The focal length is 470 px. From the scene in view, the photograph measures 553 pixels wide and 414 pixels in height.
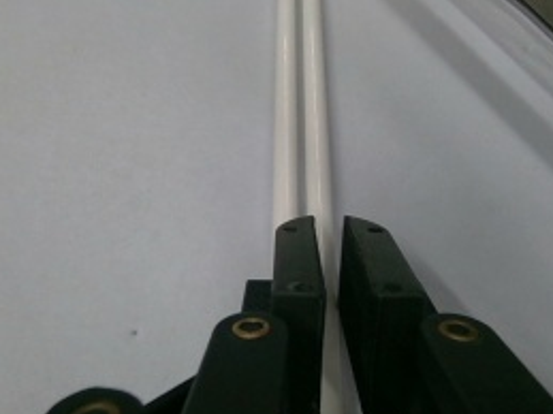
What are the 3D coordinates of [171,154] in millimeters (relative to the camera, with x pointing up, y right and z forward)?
(15, -29, 130)

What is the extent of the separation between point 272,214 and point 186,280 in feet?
0.097

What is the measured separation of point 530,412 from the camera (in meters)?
0.052

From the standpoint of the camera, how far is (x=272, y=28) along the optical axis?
0.466 ft

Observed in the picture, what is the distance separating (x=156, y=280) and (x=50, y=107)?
0.209 feet

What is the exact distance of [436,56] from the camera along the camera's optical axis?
13.6 cm

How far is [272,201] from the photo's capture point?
110 millimetres

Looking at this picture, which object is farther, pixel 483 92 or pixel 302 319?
pixel 483 92

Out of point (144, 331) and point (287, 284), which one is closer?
point (287, 284)

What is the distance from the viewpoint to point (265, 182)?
0.394 feet

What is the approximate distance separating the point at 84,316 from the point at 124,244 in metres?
0.021

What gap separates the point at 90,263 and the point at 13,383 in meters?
0.034

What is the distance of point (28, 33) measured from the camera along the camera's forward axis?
14.8 centimetres

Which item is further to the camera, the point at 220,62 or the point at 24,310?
the point at 220,62

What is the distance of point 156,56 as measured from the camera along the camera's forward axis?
142 mm

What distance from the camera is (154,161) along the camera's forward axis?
0.427 ft

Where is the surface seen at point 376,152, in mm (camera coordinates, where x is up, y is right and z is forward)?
(15, 27, 126)

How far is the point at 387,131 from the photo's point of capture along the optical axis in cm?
12.8

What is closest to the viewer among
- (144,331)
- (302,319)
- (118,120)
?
(302,319)

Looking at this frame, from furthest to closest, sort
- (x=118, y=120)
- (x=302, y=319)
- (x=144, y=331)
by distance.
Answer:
(x=118, y=120), (x=144, y=331), (x=302, y=319)

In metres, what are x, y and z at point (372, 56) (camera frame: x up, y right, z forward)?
(0.044, 0.028, 0.137)

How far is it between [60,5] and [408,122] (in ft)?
0.382

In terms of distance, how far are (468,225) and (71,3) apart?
13.9 centimetres
